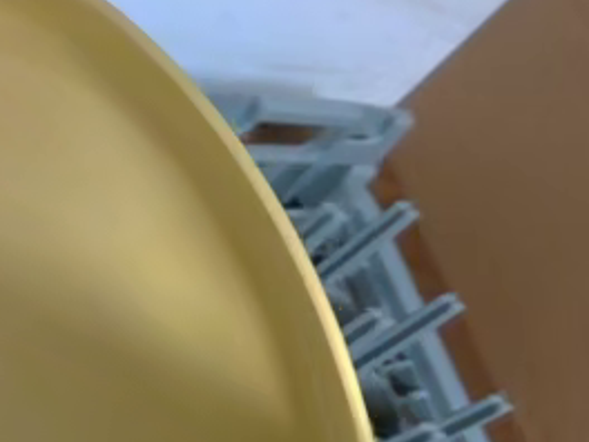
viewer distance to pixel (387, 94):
21 inches
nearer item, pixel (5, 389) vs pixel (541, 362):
pixel (5, 389)
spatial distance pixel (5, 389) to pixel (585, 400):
16 inches
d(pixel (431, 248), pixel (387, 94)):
4 inches
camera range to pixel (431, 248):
20 inches
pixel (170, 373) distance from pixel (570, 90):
15 inches
